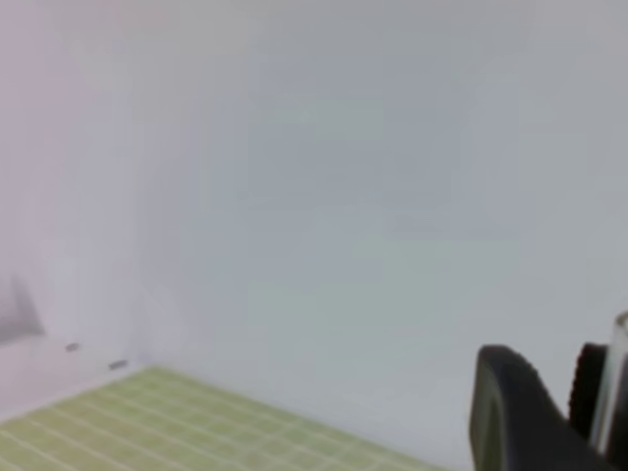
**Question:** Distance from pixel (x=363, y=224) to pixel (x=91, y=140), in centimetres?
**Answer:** About 51.8 cm.

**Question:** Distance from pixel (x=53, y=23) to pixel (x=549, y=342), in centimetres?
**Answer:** About 88.0 cm.

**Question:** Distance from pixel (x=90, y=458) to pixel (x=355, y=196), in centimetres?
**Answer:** About 43.5 cm.

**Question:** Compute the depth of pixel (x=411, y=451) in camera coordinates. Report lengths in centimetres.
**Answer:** About 76.1 cm.

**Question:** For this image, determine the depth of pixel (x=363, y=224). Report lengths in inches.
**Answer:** About 29.6 in.

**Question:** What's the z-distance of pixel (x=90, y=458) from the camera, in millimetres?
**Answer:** About 744 mm.

